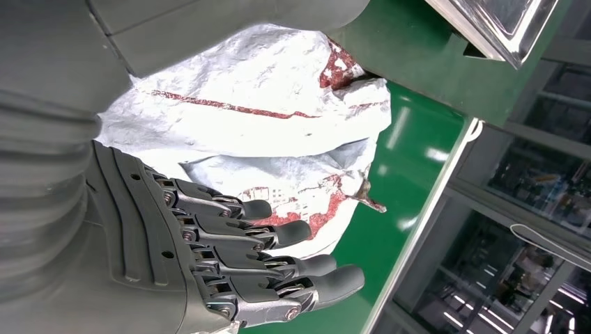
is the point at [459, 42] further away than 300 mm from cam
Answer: yes
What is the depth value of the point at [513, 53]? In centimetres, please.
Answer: around 31.2 cm
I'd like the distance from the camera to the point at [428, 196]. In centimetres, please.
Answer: around 78.9 cm
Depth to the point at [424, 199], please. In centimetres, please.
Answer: around 78.9 cm
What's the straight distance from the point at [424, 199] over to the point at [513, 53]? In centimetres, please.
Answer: around 52.9 cm
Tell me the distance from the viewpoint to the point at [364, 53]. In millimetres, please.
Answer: around 296 mm
